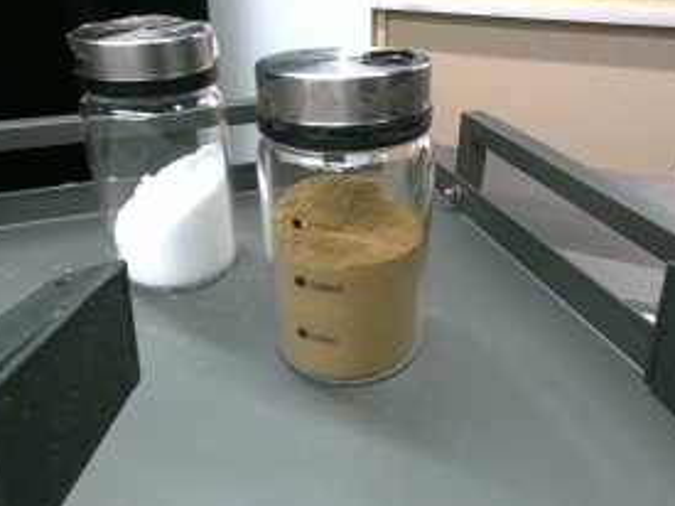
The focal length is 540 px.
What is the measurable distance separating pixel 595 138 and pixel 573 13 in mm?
321

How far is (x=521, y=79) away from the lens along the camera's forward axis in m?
1.408

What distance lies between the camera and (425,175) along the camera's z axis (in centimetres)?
19.1

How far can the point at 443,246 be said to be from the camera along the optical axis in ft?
0.980

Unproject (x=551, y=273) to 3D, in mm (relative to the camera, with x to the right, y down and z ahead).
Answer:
(105, 10, 262)

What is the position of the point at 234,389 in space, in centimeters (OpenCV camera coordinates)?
(-4.0, 5.3, 20.8)

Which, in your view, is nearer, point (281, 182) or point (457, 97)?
point (281, 182)

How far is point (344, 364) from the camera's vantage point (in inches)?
7.97

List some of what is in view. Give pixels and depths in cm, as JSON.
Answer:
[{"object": "steel lid", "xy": [344, 92], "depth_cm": 16.6}]

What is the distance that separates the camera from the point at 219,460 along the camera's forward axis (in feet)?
0.590

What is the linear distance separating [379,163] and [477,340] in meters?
0.100

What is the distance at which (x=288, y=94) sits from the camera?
0.558ft

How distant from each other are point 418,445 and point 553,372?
0.226 ft

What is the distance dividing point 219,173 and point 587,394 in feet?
0.614

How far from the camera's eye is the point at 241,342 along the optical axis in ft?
0.759

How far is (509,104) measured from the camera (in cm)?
145.0

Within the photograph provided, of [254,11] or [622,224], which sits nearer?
[622,224]

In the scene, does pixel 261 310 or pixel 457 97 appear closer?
pixel 261 310
